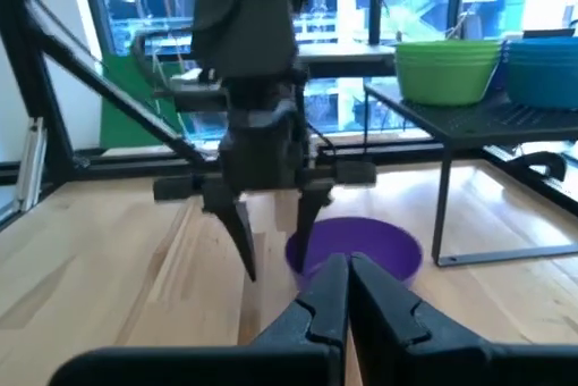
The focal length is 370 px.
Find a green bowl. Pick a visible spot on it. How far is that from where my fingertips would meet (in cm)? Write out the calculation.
Where the fingertips would meet: at (350, 268), depth ≈ 10.9 cm
Green bowl: at (435, 84), depth ≈ 41.6 cm
Ahead = object depth - fingertip depth = 41.6 - 10.9 = 30.7 cm
Right of the fingertips ≈ 12.7 cm
Down from the fingertips ≈ -15.7 cm
Straight-line distance = √(ahead² + right² + down²) = √(30.7² + 12.7² + (-15.7)²) = 36.7 cm
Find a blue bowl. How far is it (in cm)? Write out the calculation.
Location: (546, 85)
Edges: (569, 65), (570, 109)
Apparent size = √((570 - 569)² + (109 - 65)²) = 44 px
Actual size ≈ 4.4 cm
Depth = focal length × actual size / apparent size = 370 × 4.4 / 44 = 37.0 cm
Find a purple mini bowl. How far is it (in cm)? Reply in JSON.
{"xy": [345, 236], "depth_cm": 39.1}
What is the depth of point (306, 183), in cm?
29.9
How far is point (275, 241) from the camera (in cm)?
43.3
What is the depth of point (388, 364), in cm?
6.4
